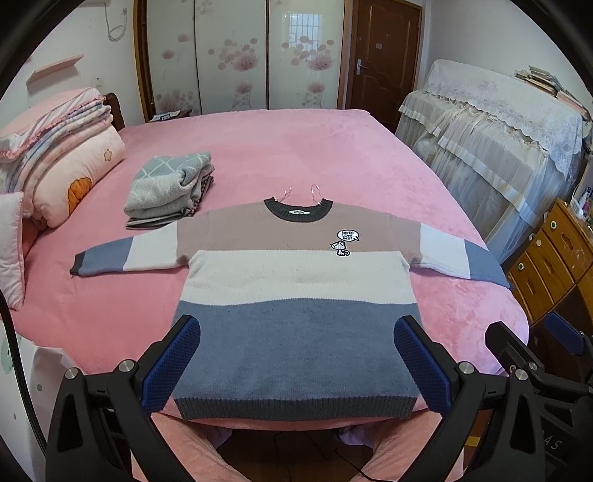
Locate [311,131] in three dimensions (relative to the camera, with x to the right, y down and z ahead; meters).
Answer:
(0.078, -0.573, 1.108)

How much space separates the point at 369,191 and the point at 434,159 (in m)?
1.091

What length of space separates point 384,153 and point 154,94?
253.0cm

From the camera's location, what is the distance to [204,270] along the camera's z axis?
17.48 inches

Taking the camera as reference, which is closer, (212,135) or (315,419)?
(315,419)

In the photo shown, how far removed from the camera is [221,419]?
28.0cm

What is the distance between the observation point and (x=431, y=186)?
2.409 feet

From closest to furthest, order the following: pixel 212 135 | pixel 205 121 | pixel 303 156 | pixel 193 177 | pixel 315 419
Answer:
pixel 315 419, pixel 193 177, pixel 303 156, pixel 212 135, pixel 205 121

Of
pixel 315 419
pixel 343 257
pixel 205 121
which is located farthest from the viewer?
pixel 205 121

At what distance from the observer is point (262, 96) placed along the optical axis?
200.9cm

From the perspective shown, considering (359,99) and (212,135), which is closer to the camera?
(212,135)

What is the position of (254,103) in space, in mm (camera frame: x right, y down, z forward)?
(-429, -1428, 2053)

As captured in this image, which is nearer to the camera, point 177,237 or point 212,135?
point 177,237

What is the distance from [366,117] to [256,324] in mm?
1520

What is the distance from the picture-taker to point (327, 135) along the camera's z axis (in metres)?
1.056

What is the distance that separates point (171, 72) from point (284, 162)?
7.136 ft

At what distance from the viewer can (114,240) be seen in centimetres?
51.6

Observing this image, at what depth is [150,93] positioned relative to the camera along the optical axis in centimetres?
181.4

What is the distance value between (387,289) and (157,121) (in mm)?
2284

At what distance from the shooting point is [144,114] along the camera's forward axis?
191.2 centimetres

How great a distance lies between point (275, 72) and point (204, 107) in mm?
824

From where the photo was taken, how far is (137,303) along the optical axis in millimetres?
380

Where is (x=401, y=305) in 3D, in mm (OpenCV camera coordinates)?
(202, 122, 398)
